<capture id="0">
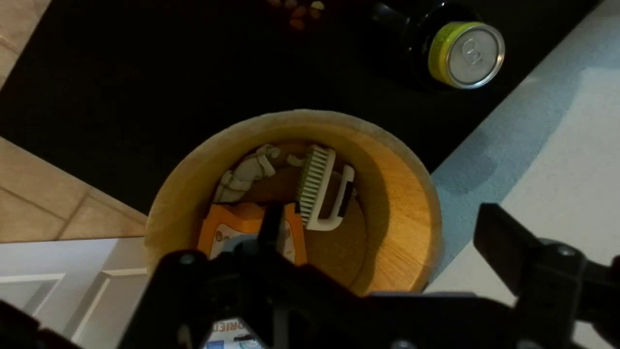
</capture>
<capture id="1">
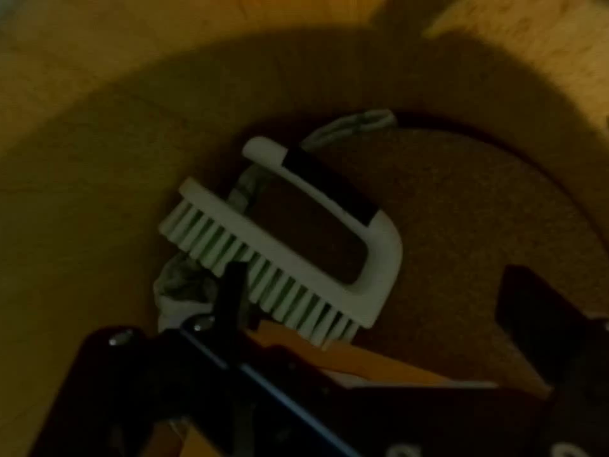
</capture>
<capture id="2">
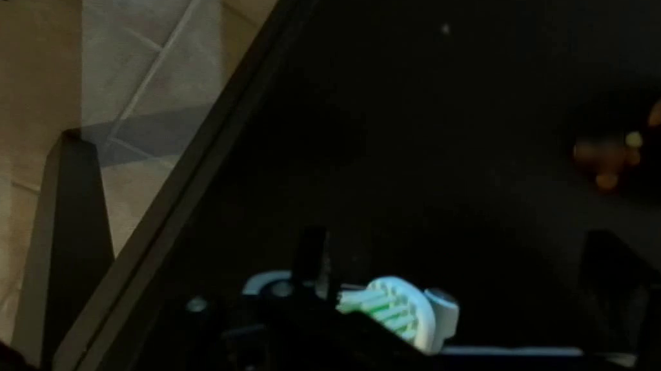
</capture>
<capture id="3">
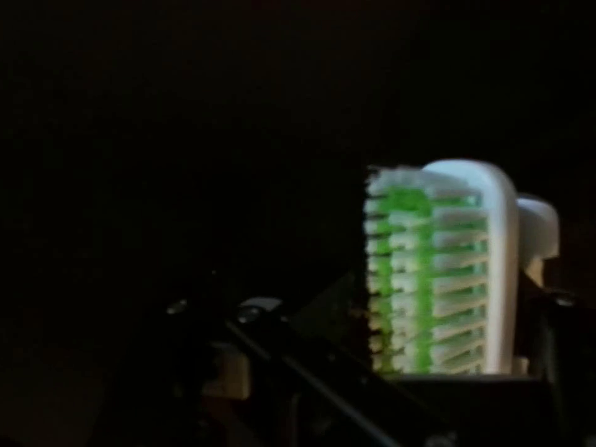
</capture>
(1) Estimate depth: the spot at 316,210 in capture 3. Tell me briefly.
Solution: It's roughly 15.0 cm from the lens.
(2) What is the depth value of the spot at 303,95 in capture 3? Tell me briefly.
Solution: 14.4 cm, roughly.
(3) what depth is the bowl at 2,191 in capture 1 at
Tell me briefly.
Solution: Maybe 13.9 cm.
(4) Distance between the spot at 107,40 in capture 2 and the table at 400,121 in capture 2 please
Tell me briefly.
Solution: Best guess: 64.5 cm.
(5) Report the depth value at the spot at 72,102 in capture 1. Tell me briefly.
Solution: 13.3 cm, roughly.
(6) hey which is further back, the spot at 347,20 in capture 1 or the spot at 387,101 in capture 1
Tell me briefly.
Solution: The spot at 387,101 in capture 1.
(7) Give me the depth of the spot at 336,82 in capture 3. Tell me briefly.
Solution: Approximately 14.6 cm.
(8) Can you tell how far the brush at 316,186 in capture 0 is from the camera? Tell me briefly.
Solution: Depth: 43.3 cm.
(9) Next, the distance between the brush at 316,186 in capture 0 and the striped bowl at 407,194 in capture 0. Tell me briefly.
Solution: Best guess: 10.8 cm.
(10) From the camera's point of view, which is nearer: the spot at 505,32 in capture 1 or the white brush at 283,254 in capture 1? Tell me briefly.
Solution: The spot at 505,32 in capture 1, it seems.
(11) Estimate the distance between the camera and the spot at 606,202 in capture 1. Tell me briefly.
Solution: 18.1 cm.
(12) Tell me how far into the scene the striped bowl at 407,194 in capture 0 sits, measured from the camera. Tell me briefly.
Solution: About 39.2 cm.
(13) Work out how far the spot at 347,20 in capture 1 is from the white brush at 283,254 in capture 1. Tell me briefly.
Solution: They're about 9.2 cm apart.
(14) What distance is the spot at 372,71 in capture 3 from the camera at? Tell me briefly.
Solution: I'd estimate 14.9 cm.
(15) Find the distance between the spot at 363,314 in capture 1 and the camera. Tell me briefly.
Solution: 19.4 cm.
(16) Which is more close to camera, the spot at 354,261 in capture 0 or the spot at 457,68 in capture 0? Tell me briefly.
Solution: That would be the spot at 457,68 in capture 0.
